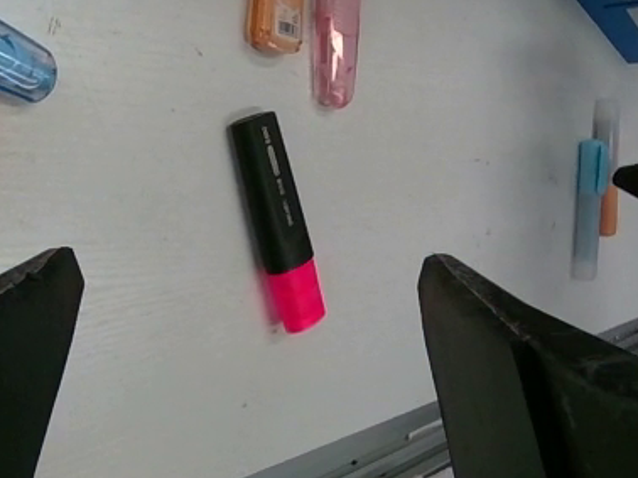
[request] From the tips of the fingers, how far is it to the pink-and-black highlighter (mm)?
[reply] About 160 mm
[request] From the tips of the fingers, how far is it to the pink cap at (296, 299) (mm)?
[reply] About 170 mm
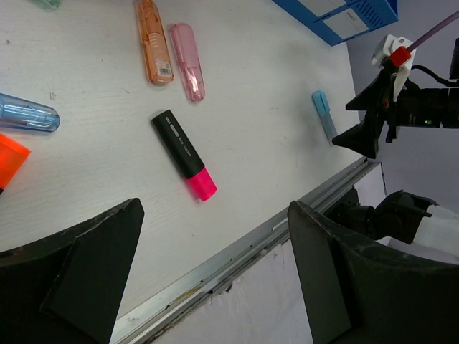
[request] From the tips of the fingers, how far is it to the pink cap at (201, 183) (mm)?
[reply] About 162 mm
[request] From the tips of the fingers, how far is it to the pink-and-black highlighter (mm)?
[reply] About 157 mm
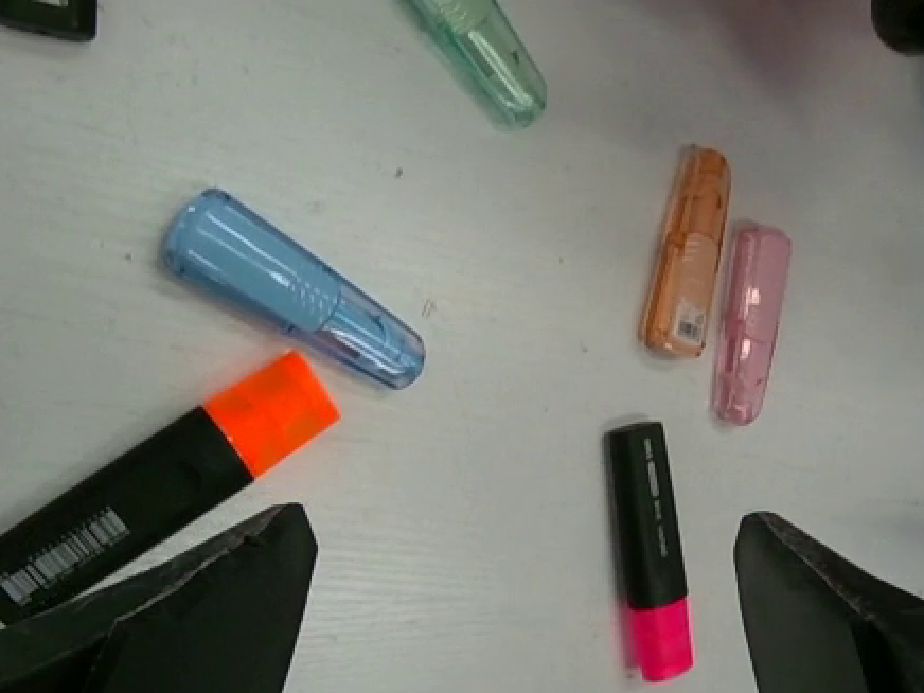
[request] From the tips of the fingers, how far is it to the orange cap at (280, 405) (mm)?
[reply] About 124 mm
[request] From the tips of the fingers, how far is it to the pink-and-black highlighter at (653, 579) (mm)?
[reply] About 192 mm
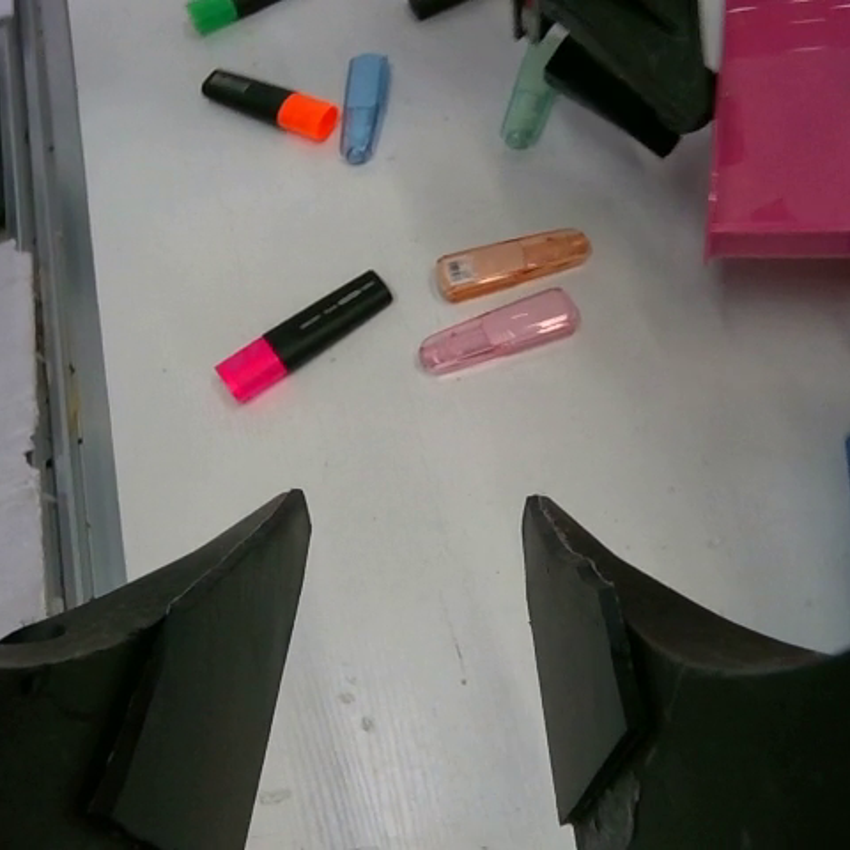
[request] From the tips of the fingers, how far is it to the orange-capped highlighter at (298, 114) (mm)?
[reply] About 381 mm
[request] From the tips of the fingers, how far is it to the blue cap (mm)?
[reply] About 395 mm
